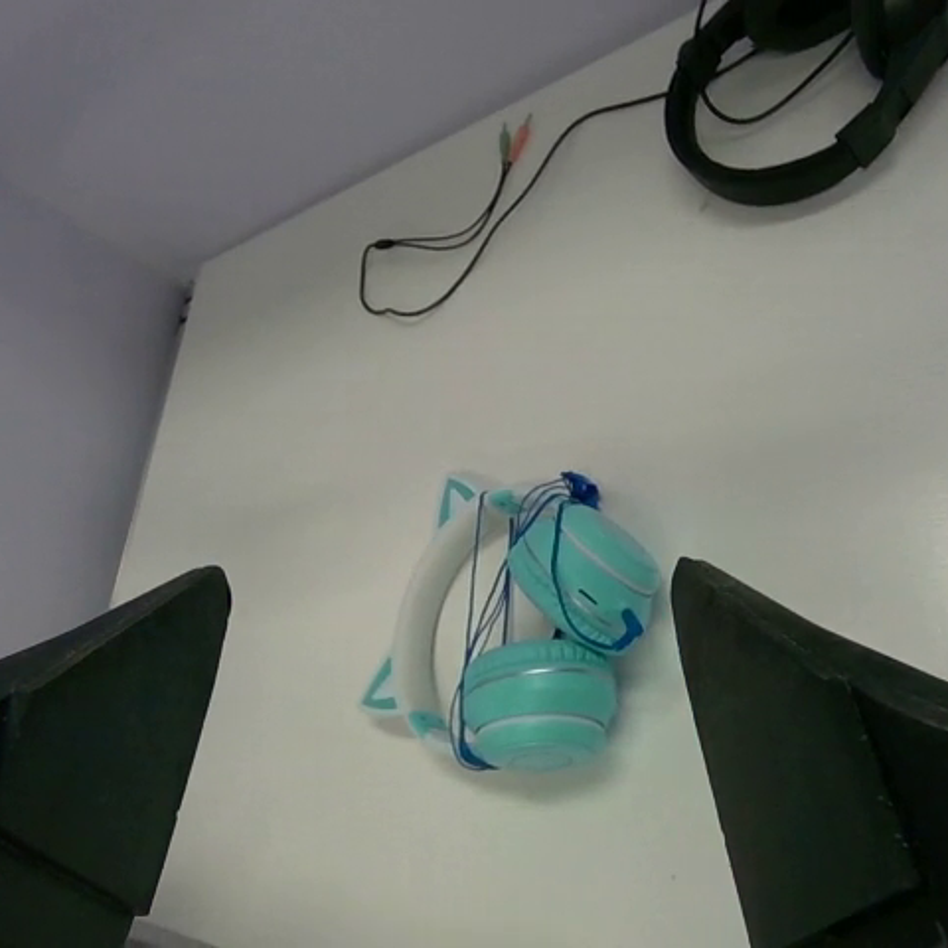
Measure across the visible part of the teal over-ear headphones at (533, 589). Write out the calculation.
True size ≈ 18.4 cm
Edge pixels: (470, 767), (574, 475)
Size in pixels = √((574 - 470)² + (767 - 475)²) = 310 px
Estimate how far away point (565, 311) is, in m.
0.568
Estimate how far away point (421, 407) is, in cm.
62.6
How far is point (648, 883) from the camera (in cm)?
39.5
